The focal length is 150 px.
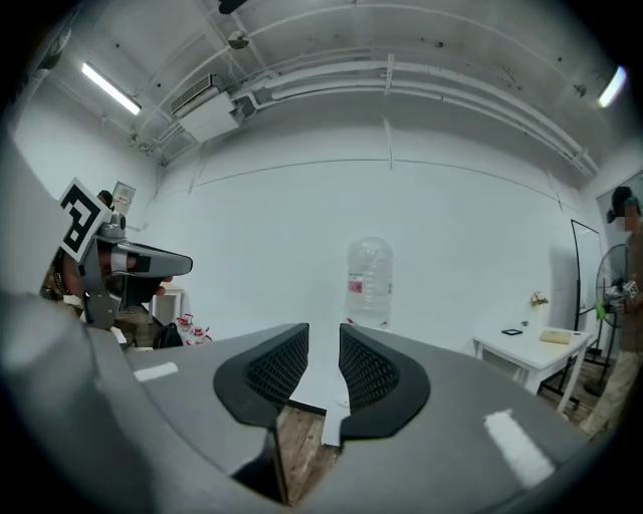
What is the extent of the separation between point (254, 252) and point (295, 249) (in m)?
0.37

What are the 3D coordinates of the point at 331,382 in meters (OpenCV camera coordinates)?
(0.105, 0.930, 0.854)

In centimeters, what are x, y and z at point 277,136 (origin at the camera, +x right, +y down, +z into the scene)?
(-42.9, -127.9, 146.5)

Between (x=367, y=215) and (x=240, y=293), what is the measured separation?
1.18 meters

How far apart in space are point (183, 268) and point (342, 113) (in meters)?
1.93

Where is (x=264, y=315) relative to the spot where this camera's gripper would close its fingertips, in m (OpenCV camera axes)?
(-0.386, 0.460, 0.979)

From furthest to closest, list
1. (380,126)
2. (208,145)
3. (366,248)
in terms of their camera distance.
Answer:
(208,145) > (380,126) > (366,248)

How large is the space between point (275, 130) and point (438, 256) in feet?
6.73

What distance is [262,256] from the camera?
118.8cm

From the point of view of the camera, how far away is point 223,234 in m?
1.36

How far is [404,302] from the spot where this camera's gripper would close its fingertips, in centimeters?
97.9

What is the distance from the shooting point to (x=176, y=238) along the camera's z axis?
164.0cm

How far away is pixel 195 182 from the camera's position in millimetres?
1752

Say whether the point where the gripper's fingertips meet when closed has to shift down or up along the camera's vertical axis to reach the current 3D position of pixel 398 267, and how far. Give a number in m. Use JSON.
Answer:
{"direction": "down", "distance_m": 0.066}

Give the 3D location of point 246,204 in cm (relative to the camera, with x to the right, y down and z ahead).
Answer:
(-66.0, -42.8, 135.2)

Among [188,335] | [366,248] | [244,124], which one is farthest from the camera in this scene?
[244,124]

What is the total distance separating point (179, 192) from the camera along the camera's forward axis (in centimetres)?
185.1

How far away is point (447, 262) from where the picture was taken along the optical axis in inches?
32.29

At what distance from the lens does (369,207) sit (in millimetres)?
1037

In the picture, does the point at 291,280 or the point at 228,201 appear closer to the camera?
the point at 291,280

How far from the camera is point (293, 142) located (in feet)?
4.50

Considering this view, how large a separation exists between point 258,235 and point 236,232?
0.27 meters

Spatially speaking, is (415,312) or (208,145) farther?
(208,145)

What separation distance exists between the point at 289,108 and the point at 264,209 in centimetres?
146.1

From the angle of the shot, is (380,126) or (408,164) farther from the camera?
(380,126)

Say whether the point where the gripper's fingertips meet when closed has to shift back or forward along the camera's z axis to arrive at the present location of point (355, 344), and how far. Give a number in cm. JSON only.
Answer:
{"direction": "back", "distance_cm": 2.2}

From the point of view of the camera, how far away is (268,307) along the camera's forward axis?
109.0cm
